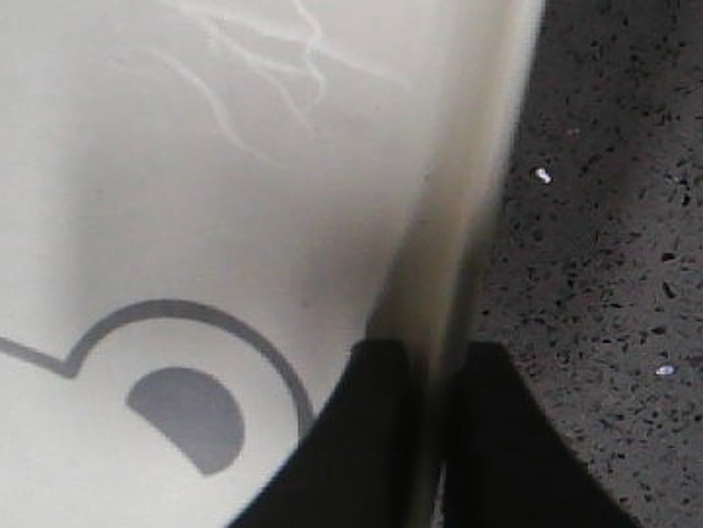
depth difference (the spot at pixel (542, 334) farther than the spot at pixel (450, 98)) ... 14.9 centimeters
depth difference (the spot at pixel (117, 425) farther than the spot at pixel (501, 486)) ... 5.7 centimeters
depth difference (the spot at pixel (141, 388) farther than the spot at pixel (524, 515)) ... 6.2 centimeters
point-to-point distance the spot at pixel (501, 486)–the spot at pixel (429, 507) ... 3.3 centimeters
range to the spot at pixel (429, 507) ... 11.7 centimeters
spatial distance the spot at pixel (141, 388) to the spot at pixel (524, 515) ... 7.5 centimeters
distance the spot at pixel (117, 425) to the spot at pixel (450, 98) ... 6.6 centimeters
